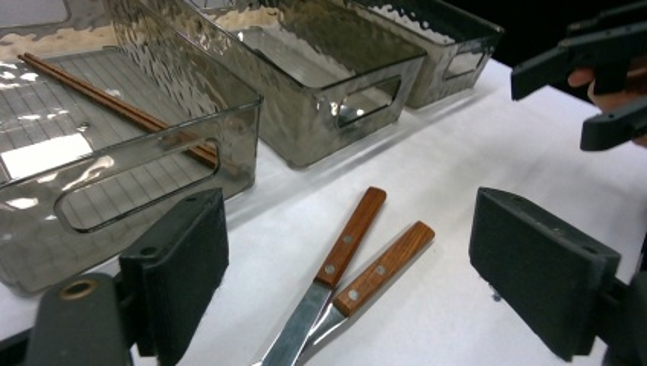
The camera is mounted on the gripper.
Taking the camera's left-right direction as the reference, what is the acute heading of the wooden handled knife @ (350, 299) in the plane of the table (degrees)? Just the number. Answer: 45
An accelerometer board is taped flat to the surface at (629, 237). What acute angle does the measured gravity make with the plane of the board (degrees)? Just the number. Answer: 90
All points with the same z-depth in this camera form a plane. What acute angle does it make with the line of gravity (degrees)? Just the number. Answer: 44
